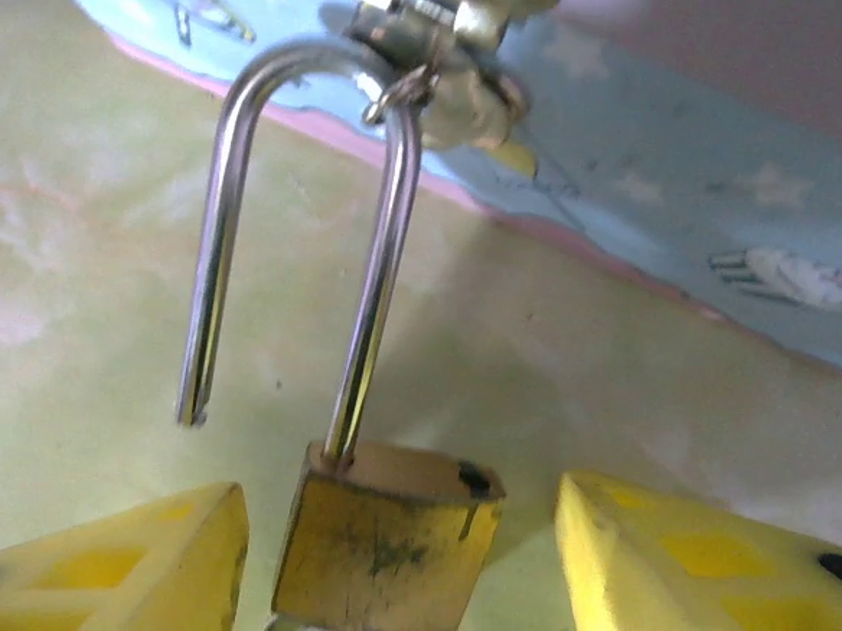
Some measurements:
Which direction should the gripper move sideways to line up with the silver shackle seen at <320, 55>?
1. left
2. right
1

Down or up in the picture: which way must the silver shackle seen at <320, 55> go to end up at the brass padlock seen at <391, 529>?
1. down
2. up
1

